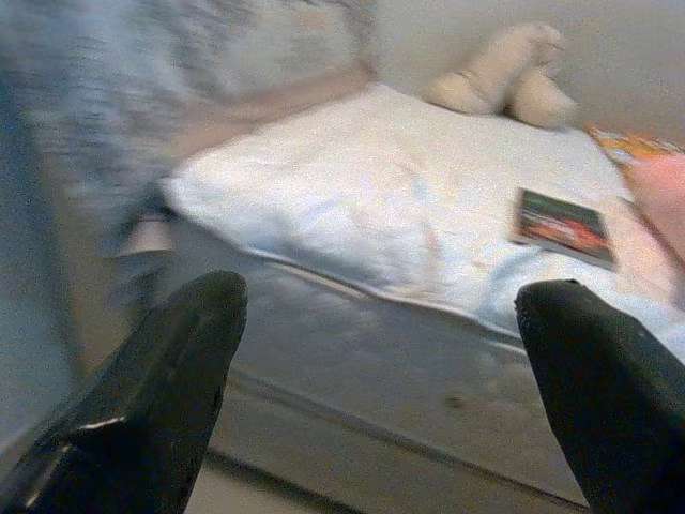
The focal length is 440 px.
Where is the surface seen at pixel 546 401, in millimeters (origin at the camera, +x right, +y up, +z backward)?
(41, -29, -90)

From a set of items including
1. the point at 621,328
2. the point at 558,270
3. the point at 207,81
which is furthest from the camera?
the point at 207,81

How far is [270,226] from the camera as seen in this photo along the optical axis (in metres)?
0.626

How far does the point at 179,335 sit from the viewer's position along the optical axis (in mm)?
70

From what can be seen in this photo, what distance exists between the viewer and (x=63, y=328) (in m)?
0.817

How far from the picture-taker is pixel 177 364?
0.065 m

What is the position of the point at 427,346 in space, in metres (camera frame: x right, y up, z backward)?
(0.109, -0.118, -0.593)

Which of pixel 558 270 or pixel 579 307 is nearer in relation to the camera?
pixel 579 307

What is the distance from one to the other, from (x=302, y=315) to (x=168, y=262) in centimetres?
23.5

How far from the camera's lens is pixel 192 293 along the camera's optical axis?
0.277 ft

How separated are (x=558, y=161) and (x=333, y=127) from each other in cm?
54.6

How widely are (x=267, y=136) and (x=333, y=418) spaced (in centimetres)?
54.8

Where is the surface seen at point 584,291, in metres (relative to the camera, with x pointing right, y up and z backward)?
(0.047, -0.007, -0.087)

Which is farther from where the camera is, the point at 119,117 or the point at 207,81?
the point at 207,81

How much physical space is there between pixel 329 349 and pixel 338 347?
1.7 cm

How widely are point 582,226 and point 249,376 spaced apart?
594 millimetres

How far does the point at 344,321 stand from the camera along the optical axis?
2.043 feet

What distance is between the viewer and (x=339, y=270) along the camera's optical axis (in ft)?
1.975

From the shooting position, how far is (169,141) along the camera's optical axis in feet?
2.301

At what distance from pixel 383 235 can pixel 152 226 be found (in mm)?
351

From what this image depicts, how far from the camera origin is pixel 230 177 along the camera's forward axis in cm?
67.2

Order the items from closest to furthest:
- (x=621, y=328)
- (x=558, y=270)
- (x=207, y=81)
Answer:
(x=621, y=328) < (x=558, y=270) < (x=207, y=81)
